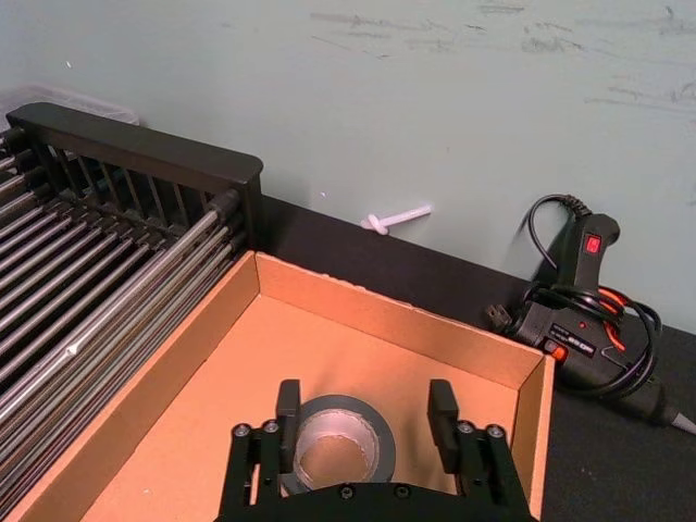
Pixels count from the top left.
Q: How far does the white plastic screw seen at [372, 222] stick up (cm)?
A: Its top is 3.0 centimeters up.
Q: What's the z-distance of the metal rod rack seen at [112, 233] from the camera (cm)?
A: The camera is 34.0 centimeters from the metal rod rack seen at [112, 233].
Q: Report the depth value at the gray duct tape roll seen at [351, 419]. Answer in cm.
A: Somewhere near 22.3 centimeters.
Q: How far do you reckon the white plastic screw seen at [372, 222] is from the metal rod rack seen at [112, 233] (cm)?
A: About 21.1 centimeters.
